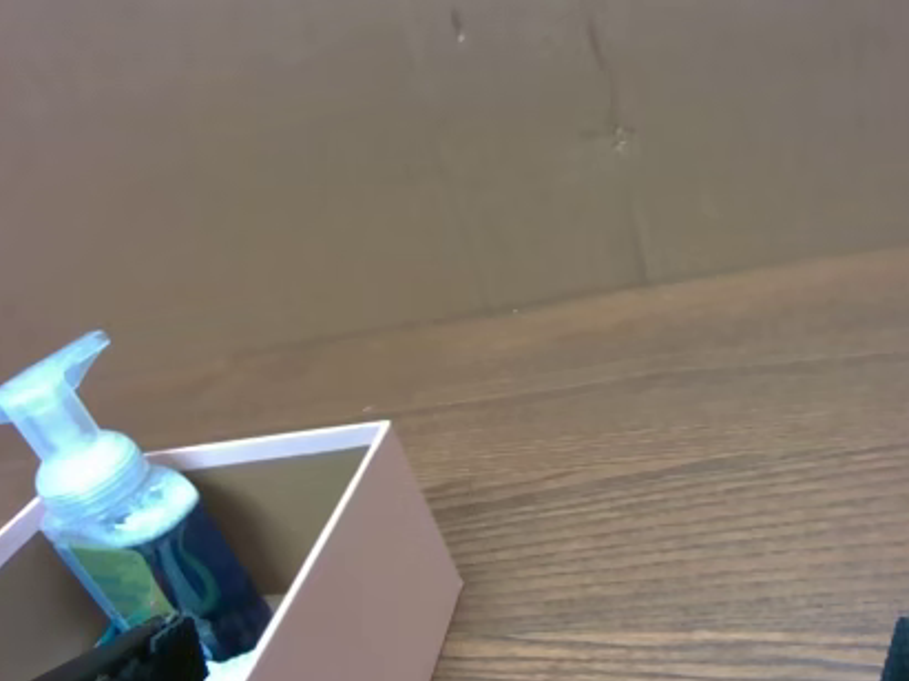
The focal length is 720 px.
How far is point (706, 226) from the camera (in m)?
0.599
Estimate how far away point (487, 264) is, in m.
0.654
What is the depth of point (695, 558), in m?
0.347
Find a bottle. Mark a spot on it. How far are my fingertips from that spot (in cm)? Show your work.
Where the fingertips would meet: at (531, 658), depth ~ 9.5 cm
Bottle: at (129, 527), depth ~ 30.7 cm
Forward = object depth - fingertip depth = 30.7 - 9.5 = 21.2 cm
Right of the fingertips ~ -17.3 cm
Down from the fingertips ~ 2.2 cm
Total distance = sqrt(forward**2 + right**2 + down**2) = sqrt(21.2**2 + (-17.3)**2 + 2.2**2) = 27.5 cm
